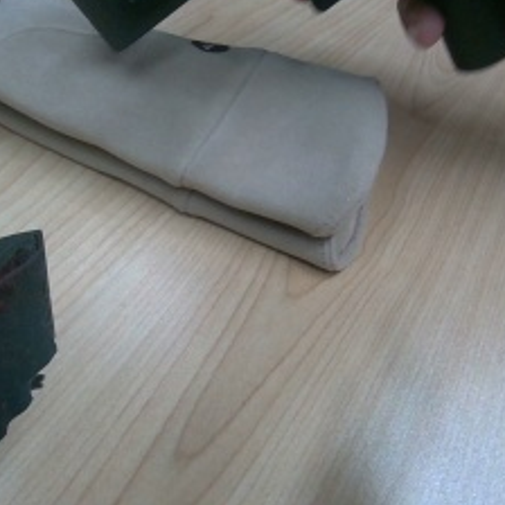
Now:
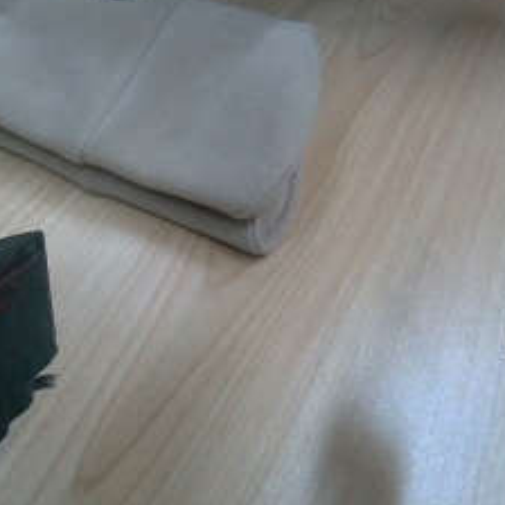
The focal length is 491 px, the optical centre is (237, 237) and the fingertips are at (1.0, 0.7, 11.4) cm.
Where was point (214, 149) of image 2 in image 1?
[296, 176]
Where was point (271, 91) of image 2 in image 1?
[345, 130]
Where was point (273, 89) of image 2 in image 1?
[346, 128]
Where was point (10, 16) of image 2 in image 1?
[123, 65]
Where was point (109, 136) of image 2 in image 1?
[205, 163]
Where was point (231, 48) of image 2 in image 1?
[307, 95]
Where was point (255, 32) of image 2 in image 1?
[329, 82]
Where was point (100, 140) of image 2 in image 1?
[197, 166]
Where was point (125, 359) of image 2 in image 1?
[216, 354]
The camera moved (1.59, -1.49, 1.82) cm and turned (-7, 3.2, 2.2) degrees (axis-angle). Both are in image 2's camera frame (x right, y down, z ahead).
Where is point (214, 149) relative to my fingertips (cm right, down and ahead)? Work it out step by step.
Match in image 1: (296, 176)
Lens distortion: small
Without the rotation = (296, 176) rotated by (7, -3.2, -2.2) degrees = (266, 113)
Shift in x = 266 − 214 = 52 px
Pixels from centre = 266 − 237 = 29 px
Depth = (focal length × move right − pixels from centre × move ahead) / shift = (491 × 1.59 − 29 × 1.82) / 52 = (780.69 − 52.78) / 52 = 727.91 / 52 = 14.0 cm
Right of the camera = (x − centre x) × depth / focal length = (214 − 237) × 14.0 / 491 = -0.7 cm
Down from the camera = (y − centre y) × depth / focal length = (149 − 237) × 14.0 / 491 = -2.5 cm
Offset = (right, down, depth) − fingertips = (-0.7, -2.5, 14.0) − (1.0, 0.7, 11.4) = (-1.7, -3.2, 2.6) cm
Between the fingers? no
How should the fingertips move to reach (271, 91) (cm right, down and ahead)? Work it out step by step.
Match in image 1: (345, 130)
Lens distortion: small
Without the rotation = (345, 130) rotated by (7, -3.2, -2.2) degrees = (314, 63)
Shift in x = 314 − 271 = 43 px
Pixels from centre = 314 − 237 = 77 px
Depth = (focal length × move right − pixels from centre × move ahead) / shift = (491 × 1.59 − 77 × 1.82) / 43 = (780.69 − 140.14) / 43 = 640.55 / 43 = 14.9 cm
Right of the camera = (x − centre x) × depth / focal length = (271 − 237) × 14.9 / 491 = 1.0 cm
Down from the camera = (y − centre y) × depth / focal length = (91 − 237) × 14.9 / 491 = -4.4 cm
Offset = (right, down, depth) − fingertips = (1.0, -4.4, 14.9) − (1.0, 0.7, 11.4) = (0.0, -5.1, 3.5) cm
Between the fingers? no
